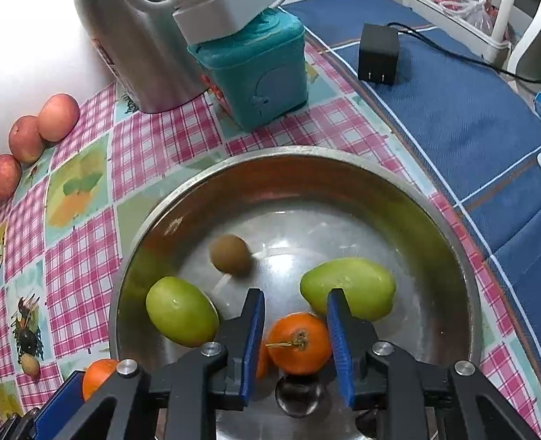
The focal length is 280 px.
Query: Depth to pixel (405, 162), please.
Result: 19.8 cm.
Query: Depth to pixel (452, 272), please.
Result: 13.4 cm.
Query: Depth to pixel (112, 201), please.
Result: 24.3 cm.
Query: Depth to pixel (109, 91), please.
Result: 34.1 cm.
